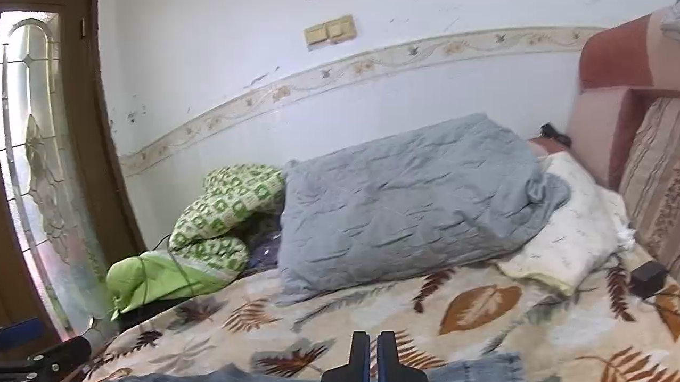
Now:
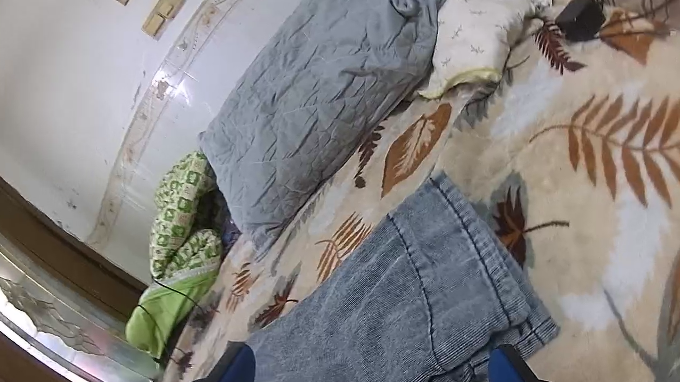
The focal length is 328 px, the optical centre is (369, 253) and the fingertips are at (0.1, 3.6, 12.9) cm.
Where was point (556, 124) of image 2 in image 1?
[599, 356]
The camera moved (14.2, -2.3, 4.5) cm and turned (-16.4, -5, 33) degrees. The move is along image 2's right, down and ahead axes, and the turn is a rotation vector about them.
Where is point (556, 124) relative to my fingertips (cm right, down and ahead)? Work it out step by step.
Same point in image 1: (599, 356)
Lens distortion: too large to triangulate
Depth ~ 25.1 cm
Right of the camera ~ 17.4 cm
Down from the camera ~ -12.0 cm
Offset = (right, down, depth) - fingertips = (17.4, -12.0, 25.1) - (0.1, 3.6, 12.9) = (17.3, -15.6, 12.2) cm
Between the fingers? no
